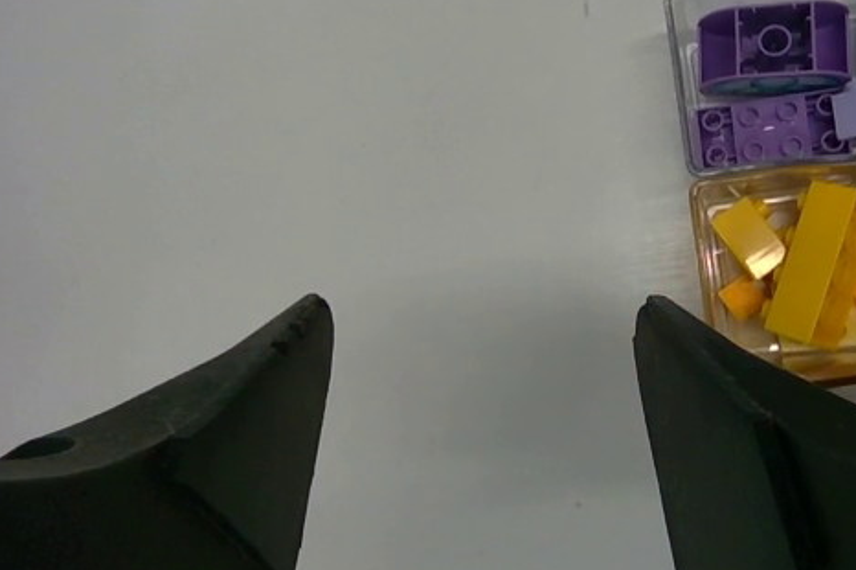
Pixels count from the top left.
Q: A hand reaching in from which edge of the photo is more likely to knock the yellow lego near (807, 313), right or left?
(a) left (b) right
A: b
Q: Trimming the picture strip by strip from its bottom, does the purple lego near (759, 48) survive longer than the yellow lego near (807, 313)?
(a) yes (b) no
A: a
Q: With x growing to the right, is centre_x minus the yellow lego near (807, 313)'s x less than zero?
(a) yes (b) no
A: a
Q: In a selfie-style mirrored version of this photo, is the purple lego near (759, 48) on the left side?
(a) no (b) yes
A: b
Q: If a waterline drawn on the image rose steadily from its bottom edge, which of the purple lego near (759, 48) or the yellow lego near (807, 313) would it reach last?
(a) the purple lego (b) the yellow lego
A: a
